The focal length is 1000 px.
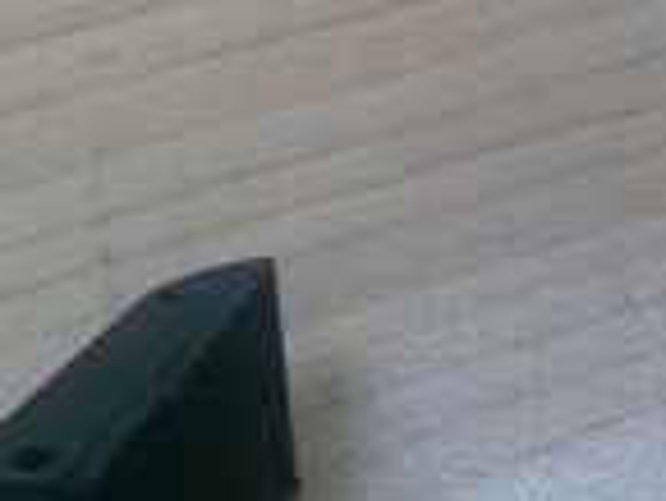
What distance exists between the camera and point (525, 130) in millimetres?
122

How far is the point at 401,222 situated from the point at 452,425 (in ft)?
0.084

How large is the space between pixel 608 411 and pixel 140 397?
0.052 m

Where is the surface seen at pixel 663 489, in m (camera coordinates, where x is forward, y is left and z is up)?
(0.098, -0.034, -0.025)

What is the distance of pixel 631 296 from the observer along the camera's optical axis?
4.27 inches

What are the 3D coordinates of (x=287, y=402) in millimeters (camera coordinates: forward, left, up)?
(100, 4, -15)

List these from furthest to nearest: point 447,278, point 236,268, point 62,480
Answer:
1. point 447,278
2. point 236,268
3. point 62,480

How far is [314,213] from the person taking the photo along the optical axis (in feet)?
0.400

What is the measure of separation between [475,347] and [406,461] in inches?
0.57

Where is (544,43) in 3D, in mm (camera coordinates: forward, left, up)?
(127, -27, 27)

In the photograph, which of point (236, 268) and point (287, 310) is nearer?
point (236, 268)

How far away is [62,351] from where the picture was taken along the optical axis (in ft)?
0.393

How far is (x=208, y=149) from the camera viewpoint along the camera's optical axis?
129 millimetres

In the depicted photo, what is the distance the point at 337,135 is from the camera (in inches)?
4.99

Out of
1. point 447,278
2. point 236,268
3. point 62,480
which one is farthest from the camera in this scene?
point 447,278

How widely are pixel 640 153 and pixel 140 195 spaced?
0.060m

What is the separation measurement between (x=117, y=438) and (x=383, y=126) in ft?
0.219

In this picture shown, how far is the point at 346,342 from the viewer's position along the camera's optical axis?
11.3 cm

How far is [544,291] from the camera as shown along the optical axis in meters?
0.111

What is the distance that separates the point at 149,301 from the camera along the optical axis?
8.8 cm

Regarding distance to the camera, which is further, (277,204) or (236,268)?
(277,204)
